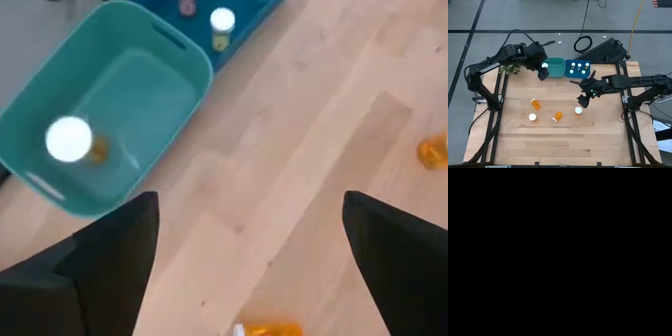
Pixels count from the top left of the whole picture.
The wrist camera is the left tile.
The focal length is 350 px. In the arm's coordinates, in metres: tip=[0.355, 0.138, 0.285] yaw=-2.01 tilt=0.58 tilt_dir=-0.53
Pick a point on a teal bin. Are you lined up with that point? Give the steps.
Teal bin: pixel (29, 129)
Going straight down, the gripper lands at: (216, 224)
Offset right in the image ≈ -0.200 m
Offset up in the image ≈ 0.096 m
Image right, in the arm's axes = (cos(yaw), sin(yaw)) = (cos(-2.01), sin(-2.01)) = (-0.425, -0.905)
Image up, in the arm's axes = (-sin(yaw), cos(yaw)) = (0.905, -0.425)
Move = offset right × image right + offset up × image up = -0.200 × (-0.425, -0.905) + 0.096 × (0.905, -0.425) = (0.172, 0.140) m
New position = tip + move = (0.355, 0.138) + (0.172, 0.140) = (0.527, 0.278) m
Length of the move = √(0.172² + 0.140²) = 0.222 m
Lined up (within 0.02 m)? 0.222 ≥ 0.02, so no
